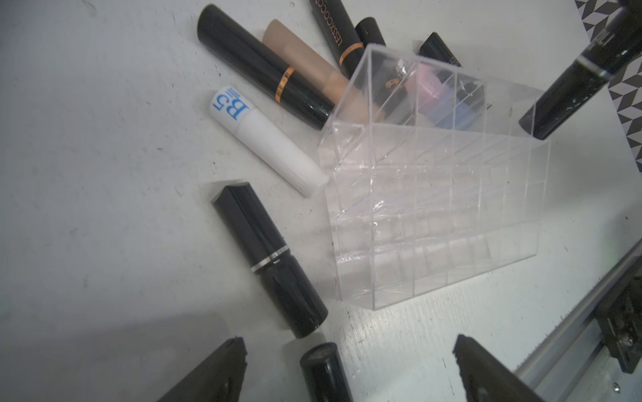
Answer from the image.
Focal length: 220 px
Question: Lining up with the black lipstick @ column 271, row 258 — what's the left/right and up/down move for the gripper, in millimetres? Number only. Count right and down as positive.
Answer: [-36, -18]

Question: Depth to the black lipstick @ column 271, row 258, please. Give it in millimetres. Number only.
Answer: 115

